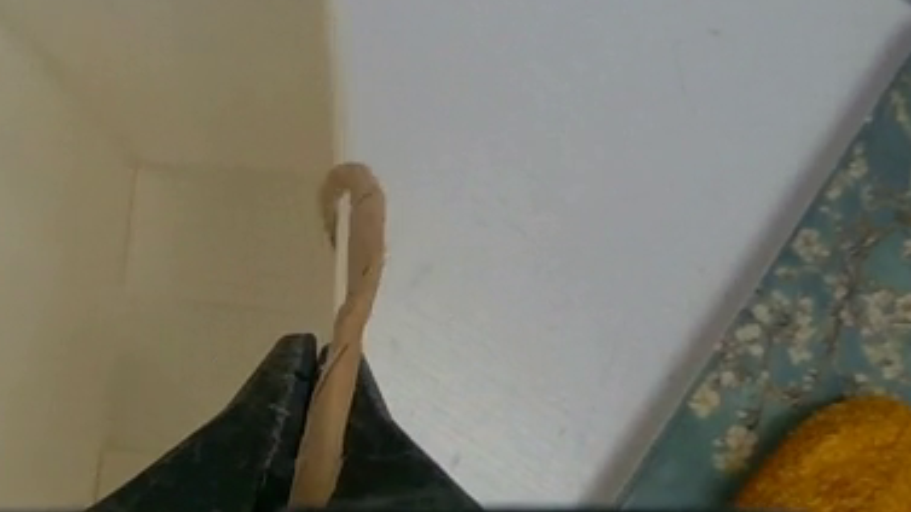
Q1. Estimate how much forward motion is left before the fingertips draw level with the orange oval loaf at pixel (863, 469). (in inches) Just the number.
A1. 4.7

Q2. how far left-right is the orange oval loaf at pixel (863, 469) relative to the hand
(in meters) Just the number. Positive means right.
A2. +0.242

